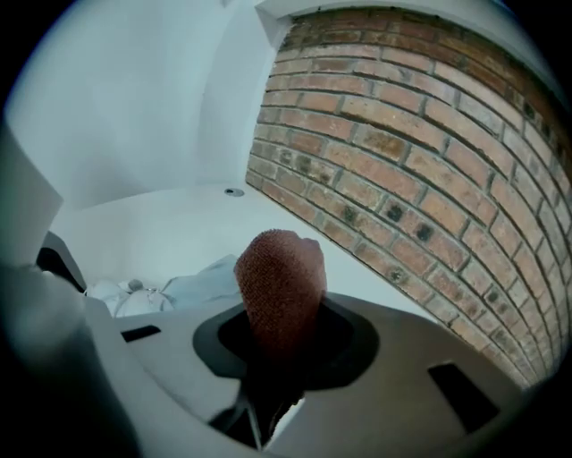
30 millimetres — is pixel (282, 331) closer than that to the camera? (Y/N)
N
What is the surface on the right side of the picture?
It is a brick wall.
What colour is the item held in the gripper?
It is reddish-brown.
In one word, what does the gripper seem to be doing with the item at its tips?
Holding
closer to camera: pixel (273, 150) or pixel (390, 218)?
pixel (390, 218)
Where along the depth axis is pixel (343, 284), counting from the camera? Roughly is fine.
256 millimetres
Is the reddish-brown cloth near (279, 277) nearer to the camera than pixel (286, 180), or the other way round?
the reddish-brown cloth near (279, 277)
